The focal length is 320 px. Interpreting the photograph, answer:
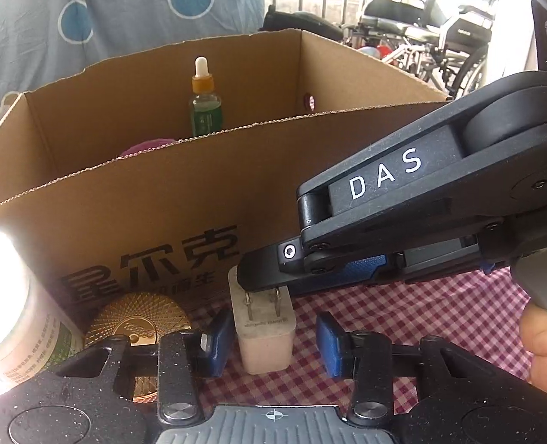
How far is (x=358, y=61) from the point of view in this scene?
24.5 cm

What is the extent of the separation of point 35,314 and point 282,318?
3.78 inches

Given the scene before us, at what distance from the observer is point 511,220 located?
0.266ft

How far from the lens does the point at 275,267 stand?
0.120 metres

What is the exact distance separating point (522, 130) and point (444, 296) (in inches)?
6.77

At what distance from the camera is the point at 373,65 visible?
0.229m

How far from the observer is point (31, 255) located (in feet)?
0.387

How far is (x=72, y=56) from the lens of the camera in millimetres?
1052

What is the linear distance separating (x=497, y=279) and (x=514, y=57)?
3.245ft

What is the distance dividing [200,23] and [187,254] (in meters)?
1.413

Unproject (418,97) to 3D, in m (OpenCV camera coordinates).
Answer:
(0.101, -0.089, 0.199)

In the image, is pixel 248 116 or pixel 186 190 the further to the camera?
pixel 248 116

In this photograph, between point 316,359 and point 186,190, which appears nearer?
point 186,190

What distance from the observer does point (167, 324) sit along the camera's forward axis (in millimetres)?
135

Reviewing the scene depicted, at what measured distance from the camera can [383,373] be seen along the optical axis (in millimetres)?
74

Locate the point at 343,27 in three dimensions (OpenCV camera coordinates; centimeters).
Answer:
(29.4, -83.7, 118.1)

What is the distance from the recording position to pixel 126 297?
0.471ft

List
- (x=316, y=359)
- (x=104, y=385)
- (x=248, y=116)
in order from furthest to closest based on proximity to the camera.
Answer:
(x=248, y=116) → (x=316, y=359) → (x=104, y=385)

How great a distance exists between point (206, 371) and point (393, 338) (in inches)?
4.74

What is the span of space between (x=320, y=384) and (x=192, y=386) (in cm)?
10.6

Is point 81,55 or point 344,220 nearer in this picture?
point 344,220

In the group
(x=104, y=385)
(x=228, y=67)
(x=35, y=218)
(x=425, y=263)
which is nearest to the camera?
(x=104, y=385)

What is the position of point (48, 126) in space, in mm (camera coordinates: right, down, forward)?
(-217, -96, 248)
